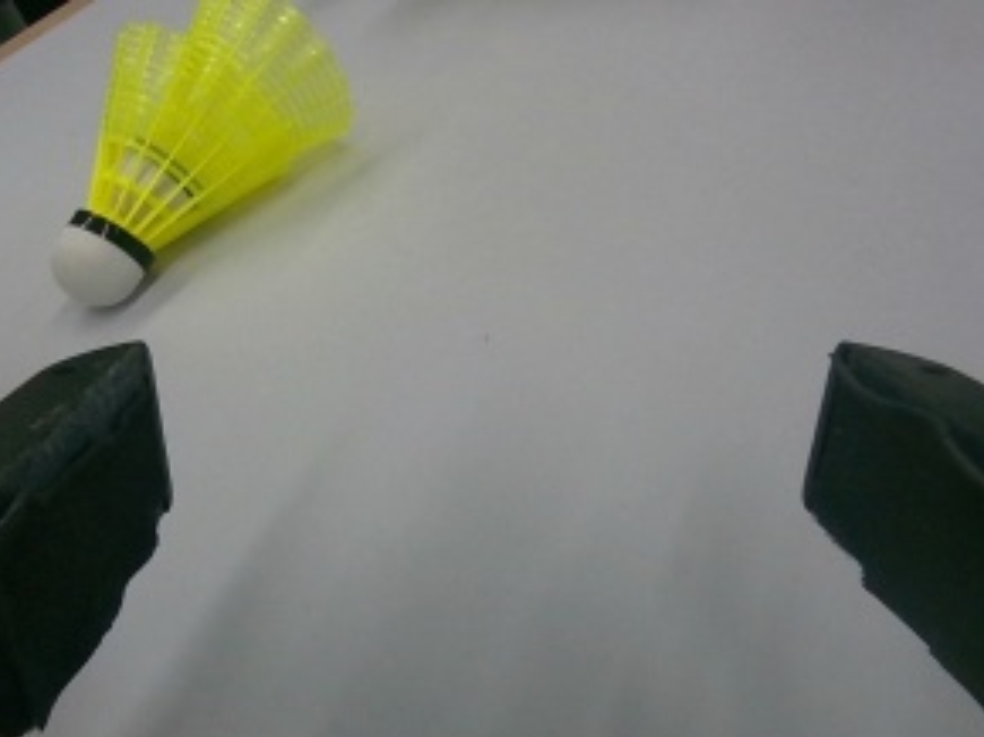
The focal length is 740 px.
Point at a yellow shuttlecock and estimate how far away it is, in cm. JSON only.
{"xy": [229, 100], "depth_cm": 23.1}
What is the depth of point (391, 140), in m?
0.27
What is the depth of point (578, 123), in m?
0.25
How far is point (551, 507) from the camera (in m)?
0.15
